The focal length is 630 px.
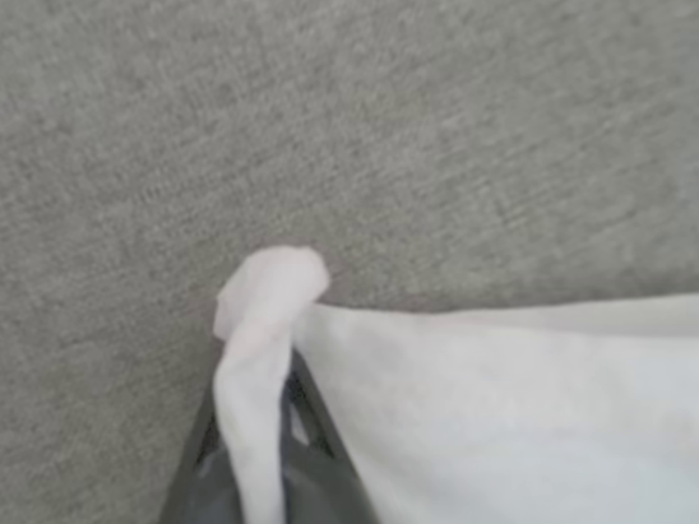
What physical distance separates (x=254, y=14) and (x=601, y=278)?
0.08 meters

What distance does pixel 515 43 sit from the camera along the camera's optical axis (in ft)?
0.41

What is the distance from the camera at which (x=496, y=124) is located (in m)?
0.13

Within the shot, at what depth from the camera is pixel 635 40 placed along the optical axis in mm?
130

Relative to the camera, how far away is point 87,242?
0.12m

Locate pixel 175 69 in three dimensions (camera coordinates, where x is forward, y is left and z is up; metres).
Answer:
(0.119, 0.034, 0.038)

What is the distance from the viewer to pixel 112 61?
0.386 ft

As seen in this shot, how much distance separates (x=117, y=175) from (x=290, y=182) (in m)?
0.03

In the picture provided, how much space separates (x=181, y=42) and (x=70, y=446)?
8.1cm

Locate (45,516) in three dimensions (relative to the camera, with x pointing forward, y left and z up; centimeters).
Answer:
(11.0, 5.6, -4.8)

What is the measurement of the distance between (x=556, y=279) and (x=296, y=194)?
0.170 feet

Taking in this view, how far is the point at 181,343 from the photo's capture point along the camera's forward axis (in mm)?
113

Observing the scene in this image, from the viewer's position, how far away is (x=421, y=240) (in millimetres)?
122

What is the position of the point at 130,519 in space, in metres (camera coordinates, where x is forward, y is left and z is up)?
(0.111, 0.040, -0.048)

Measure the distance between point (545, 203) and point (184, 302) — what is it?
2.81 inches

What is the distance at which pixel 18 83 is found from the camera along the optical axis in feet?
0.37

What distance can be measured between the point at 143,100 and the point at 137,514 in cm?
7.9

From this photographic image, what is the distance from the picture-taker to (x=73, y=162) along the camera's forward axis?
0.382 feet
